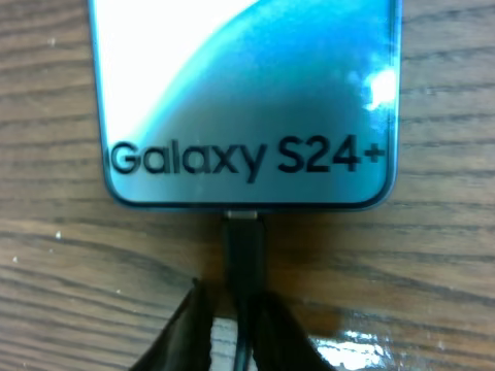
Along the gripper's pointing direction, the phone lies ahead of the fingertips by 0.5 inches.
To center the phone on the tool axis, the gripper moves 0.1 inches right and 2.3 inches up.
